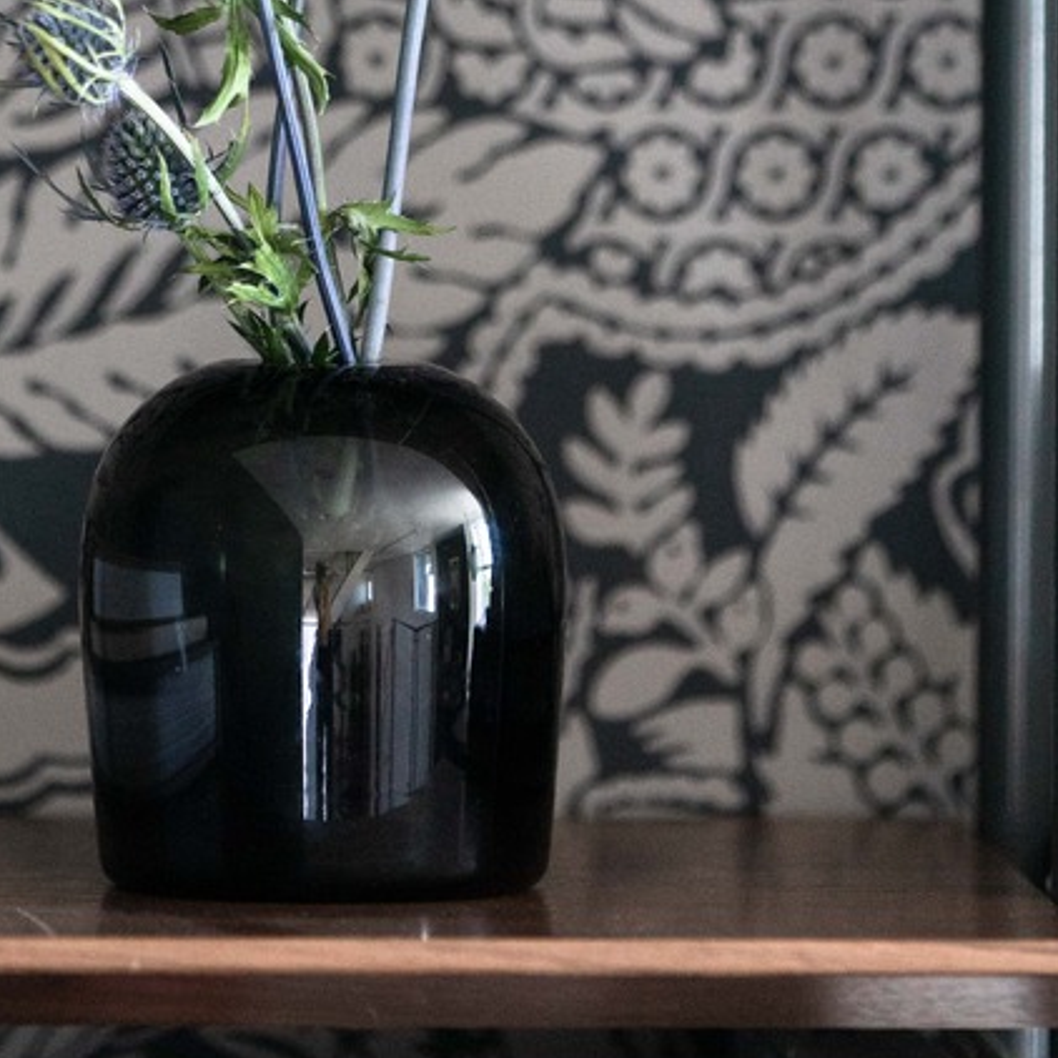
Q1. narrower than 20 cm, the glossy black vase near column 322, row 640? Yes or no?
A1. yes

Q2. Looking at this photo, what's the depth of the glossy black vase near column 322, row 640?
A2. 84.2 cm

